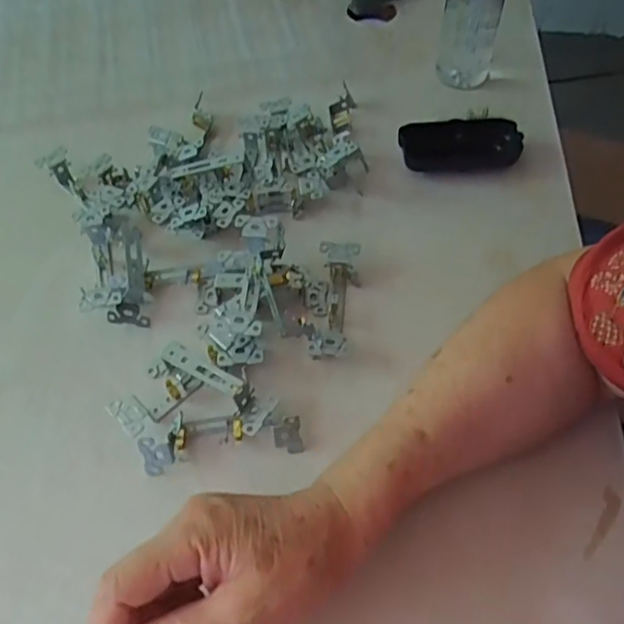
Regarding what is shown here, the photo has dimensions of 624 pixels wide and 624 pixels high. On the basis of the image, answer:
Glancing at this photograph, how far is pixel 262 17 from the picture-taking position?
26.57 inches

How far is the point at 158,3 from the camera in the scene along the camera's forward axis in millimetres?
691

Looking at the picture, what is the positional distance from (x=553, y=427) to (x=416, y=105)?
0.385m

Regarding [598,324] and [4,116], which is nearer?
[598,324]

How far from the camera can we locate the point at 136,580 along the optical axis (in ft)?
0.892

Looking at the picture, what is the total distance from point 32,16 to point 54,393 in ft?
1.667

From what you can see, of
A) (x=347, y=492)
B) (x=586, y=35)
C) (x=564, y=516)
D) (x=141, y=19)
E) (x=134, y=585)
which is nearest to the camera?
(x=134, y=585)

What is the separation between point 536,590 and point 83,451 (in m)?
0.304

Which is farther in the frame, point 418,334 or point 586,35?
point 586,35

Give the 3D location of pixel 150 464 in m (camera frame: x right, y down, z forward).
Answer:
(-0.107, 0.101, 0.392)

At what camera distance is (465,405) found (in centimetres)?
34.7

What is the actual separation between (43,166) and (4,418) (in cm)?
24.1

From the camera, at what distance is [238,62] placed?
63.6 cm

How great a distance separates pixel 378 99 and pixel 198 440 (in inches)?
16.50

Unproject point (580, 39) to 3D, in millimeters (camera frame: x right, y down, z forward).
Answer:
(1098, -1115, 2408)

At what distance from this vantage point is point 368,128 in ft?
1.987

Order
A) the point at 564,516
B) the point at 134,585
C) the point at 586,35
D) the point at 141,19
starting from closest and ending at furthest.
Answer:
the point at 134,585 → the point at 564,516 → the point at 141,19 → the point at 586,35

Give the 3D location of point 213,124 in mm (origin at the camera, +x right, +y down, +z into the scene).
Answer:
(-98, -188, 591)

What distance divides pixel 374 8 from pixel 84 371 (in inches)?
22.17

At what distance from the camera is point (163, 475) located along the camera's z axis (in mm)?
396

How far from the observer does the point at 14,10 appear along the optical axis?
700 mm

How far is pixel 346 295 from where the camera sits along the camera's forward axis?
0.476 metres

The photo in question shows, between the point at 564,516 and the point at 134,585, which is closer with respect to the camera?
the point at 134,585
